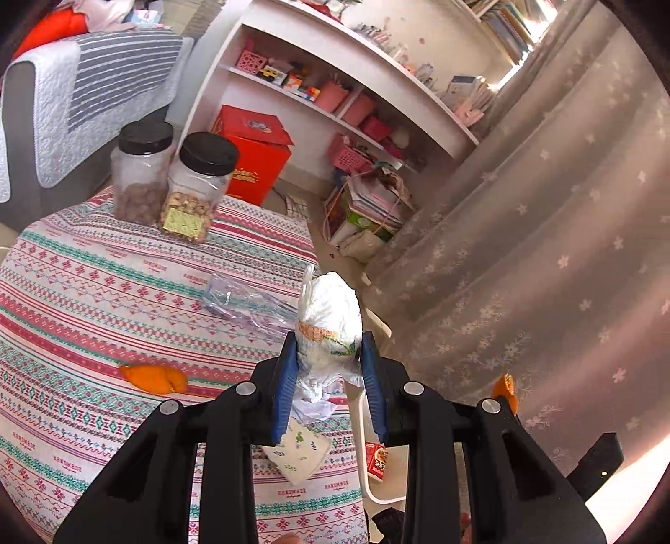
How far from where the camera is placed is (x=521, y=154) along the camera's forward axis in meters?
0.535

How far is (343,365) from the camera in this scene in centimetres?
10.9

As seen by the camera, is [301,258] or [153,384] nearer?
[153,384]

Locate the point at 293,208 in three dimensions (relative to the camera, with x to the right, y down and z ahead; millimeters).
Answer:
(-164, -310, 1133)

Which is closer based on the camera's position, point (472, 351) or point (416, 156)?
point (472, 351)

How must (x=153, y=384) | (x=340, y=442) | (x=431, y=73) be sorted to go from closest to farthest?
(x=153, y=384) → (x=340, y=442) → (x=431, y=73)

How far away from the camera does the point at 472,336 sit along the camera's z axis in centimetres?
60.4

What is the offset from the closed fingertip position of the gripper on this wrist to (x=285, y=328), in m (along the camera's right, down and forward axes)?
(-0.066, 0.042, 0.244)

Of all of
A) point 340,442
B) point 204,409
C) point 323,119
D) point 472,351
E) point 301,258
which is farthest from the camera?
point 323,119

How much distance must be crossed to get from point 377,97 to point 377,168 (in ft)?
1.066

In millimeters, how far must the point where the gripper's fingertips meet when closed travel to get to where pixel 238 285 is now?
263

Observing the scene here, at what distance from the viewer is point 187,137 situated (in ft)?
0.939

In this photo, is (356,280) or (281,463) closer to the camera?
(281,463)

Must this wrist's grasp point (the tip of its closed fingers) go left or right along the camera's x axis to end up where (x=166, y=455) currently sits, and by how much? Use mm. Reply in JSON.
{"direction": "left", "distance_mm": 42}

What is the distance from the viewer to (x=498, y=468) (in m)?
0.040

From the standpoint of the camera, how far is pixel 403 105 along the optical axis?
2.163 feet

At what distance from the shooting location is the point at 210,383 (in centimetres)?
28.5

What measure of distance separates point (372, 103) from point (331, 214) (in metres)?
0.539

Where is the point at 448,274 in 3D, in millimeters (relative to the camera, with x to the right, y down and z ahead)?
(382, -9, 769)

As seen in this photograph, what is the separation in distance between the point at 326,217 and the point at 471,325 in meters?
0.818

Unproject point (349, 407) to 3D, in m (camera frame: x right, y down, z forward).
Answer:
(0.033, 0.220, 0.395)

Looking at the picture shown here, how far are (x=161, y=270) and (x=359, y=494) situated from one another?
45.3 centimetres

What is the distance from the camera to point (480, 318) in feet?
1.898

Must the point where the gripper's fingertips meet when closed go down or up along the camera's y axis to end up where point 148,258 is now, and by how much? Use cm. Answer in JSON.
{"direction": "up", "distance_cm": 6.3}

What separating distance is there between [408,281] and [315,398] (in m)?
0.757

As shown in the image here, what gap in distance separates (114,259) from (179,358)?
0.591ft

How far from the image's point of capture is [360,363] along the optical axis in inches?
4.35
